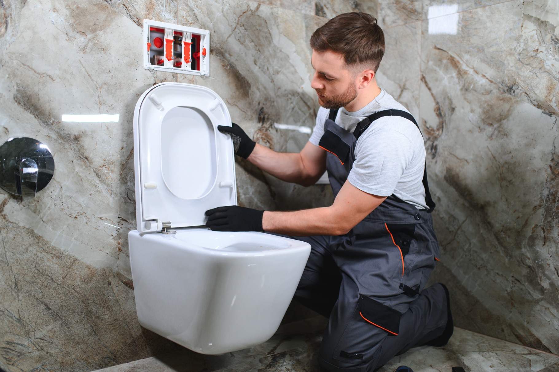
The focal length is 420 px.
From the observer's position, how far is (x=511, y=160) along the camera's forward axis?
150 cm

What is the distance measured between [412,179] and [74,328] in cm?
108

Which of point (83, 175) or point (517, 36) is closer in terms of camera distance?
point (83, 175)

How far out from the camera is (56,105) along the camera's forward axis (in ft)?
3.72

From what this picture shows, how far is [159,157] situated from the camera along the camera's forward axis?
1176 mm

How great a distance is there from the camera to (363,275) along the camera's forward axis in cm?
126

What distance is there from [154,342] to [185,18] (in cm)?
104

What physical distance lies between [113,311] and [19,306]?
248 millimetres

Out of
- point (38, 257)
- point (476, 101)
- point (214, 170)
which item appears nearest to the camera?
point (38, 257)

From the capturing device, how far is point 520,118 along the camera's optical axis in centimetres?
147

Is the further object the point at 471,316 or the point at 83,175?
the point at 471,316

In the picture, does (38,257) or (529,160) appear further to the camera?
(529,160)

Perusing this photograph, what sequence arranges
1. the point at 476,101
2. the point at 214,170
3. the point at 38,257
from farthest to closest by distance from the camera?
1. the point at 476,101
2. the point at 214,170
3. the point at 38,257

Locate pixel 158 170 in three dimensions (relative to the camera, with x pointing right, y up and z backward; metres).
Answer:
(-0.34, 0.04, -1.17)

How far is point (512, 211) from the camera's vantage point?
1.50m

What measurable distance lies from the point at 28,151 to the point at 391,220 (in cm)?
104

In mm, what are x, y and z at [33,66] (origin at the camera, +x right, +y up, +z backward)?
(-649, 315, -1097)

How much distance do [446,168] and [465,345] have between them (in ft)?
2.23

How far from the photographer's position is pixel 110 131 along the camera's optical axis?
4.02ft

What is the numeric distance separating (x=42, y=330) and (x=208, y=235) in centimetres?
51

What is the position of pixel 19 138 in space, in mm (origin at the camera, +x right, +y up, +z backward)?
(-679, 125, -1083)

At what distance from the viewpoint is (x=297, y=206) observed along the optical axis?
1.67 meters

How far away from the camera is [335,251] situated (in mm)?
1372
